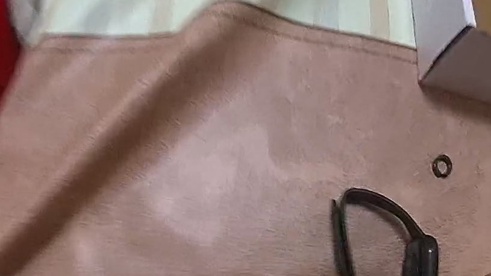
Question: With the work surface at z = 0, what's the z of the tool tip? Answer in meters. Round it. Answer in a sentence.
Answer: The tool tip's height over the work surface is 0.05 m.

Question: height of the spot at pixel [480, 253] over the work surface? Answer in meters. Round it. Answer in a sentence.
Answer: Measured up from the work surface, the spot at pixel [480, 253] is at 0.00 m.

